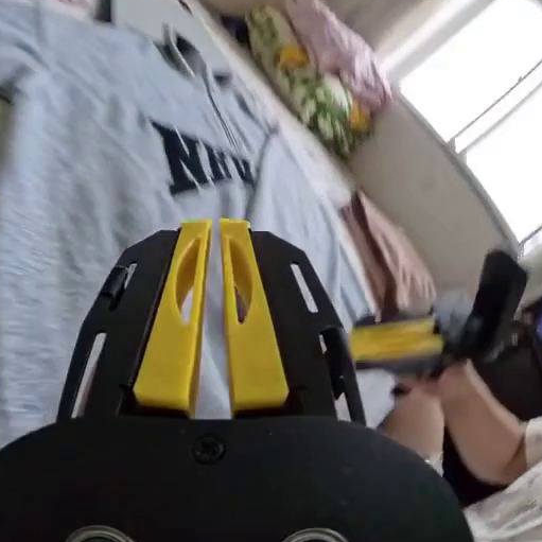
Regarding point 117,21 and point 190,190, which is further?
point 117,21

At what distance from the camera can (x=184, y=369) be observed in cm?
6.9

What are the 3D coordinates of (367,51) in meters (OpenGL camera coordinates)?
(0.565, 1.106, -1.262)

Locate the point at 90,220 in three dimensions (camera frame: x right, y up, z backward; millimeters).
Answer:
(-132, 34, -190)

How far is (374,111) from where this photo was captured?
5.064 feet

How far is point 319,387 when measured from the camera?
7.0 cm

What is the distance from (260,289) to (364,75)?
5.157ft

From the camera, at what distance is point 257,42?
1.359 meters

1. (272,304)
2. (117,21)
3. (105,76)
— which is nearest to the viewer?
(272,304)

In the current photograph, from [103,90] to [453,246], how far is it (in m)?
1.547

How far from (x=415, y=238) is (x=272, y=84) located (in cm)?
107.3

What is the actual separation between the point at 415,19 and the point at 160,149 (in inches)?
79.24

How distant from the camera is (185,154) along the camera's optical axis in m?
0.321

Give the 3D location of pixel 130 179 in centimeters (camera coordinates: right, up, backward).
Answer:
(-12.3, 7.8, -23.4)

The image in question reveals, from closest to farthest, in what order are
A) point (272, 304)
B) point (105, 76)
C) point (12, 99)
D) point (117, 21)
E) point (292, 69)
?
point (272, 304) < point (12, 99) < point (105, 76) < point (117, 21) < point (292, 69)

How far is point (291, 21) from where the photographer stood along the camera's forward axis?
133.0 cm

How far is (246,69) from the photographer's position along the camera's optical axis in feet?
3.351

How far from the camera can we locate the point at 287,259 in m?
0.102

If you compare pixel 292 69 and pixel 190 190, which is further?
pixel 292 69

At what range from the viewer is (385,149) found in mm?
1550

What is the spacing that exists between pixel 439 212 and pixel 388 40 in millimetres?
1090

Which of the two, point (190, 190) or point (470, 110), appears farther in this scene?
point (470, 110)

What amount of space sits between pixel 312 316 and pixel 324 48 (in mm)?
1550
